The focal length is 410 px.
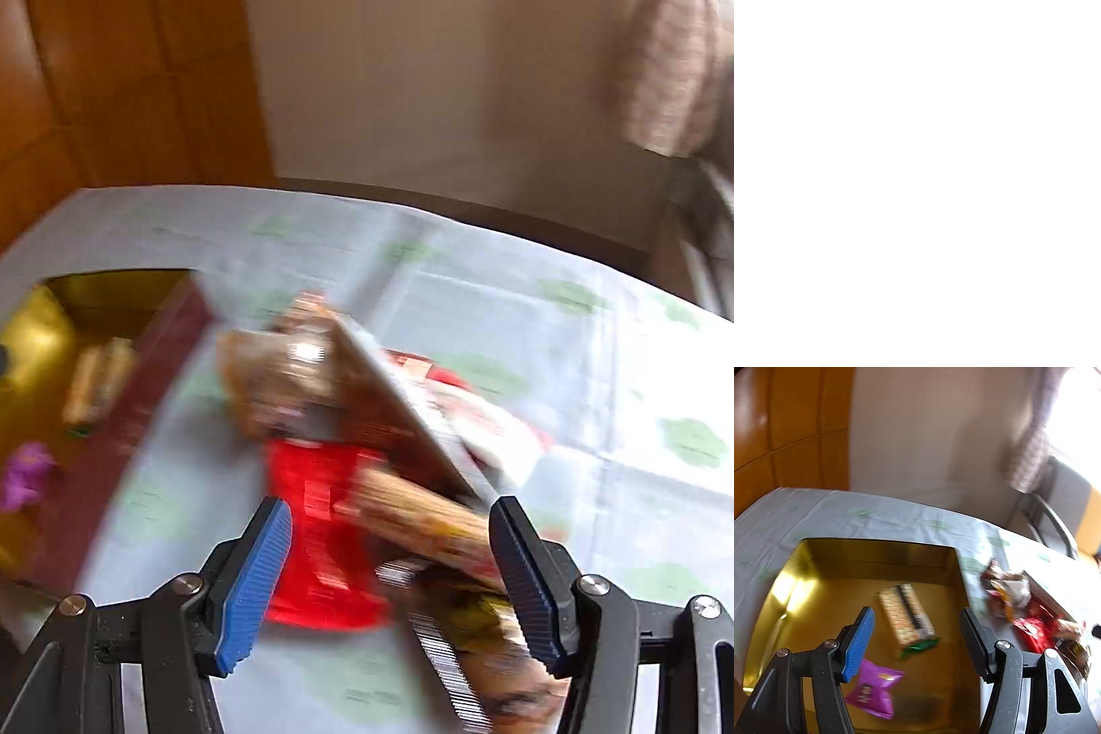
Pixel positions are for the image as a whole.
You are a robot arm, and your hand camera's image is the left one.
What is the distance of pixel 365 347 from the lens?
237 mm

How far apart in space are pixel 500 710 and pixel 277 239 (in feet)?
1.400

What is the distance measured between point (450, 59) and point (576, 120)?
0.405 meters

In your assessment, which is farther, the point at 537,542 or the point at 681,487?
the point at 681,487

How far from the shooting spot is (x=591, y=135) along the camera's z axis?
0.914m

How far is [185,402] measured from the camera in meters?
0.284

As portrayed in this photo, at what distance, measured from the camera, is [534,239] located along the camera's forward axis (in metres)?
1.236

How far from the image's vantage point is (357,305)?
333mm

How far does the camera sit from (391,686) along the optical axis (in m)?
0.159

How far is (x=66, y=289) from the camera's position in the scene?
1.241 feet

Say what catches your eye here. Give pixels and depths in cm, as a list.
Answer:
- red packet (325, 528): 20.1 cm
- flat carton (398, 407): 23.1 cm
- long brown packet (466, 629): 15.9 cm

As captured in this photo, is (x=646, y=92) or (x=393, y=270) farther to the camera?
(x=646, y=92)

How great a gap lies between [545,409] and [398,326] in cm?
12.6

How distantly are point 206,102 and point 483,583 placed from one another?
1.457 meters

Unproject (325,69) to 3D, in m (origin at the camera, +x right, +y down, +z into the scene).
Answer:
(-0.153, -1.009, 1.119)

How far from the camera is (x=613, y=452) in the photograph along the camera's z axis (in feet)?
0.763

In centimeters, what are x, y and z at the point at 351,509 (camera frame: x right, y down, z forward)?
(-0.8, 6.8, 18.8)
